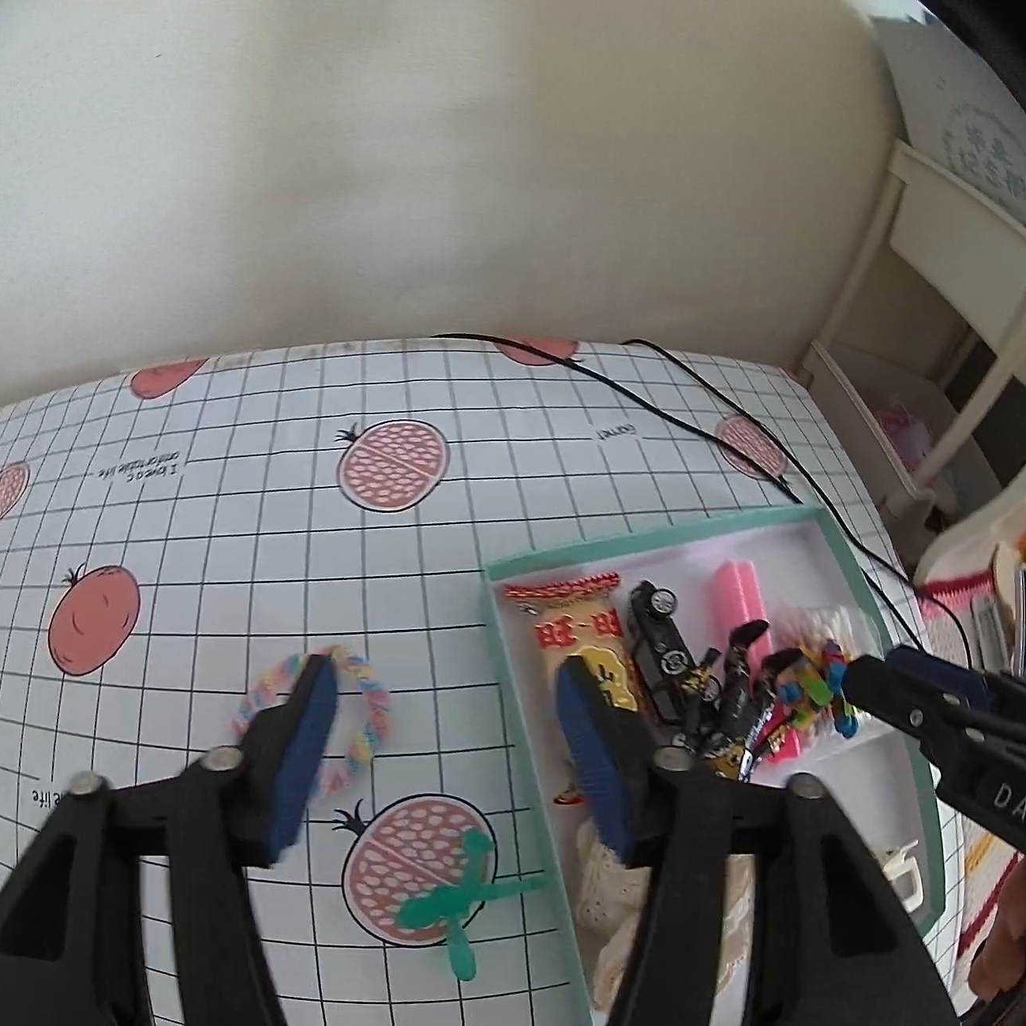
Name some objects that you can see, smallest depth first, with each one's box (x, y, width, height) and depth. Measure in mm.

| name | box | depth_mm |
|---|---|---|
| beige cloth | [574, 820, 181, 192] | 135 |
| green dragonfly toy | [395, 829, 150, 152] | 156 |
| black toy car | [627, 581, 70, 145] | 185 |
| colorful beaded toy | [234, 645, 156, 151] | 196 |
| red and yellow snack packet | [504, 572, 136, 141] | 200 |
| pink plastic block | [711, 560, 63, 111] | 210 |

